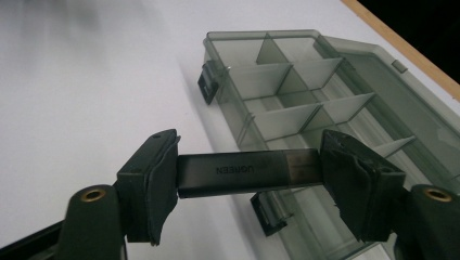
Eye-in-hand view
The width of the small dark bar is 1.5 cm.
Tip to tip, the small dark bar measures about 5.2 cm.
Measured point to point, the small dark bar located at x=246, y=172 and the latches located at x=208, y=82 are 13.1 cm apart.
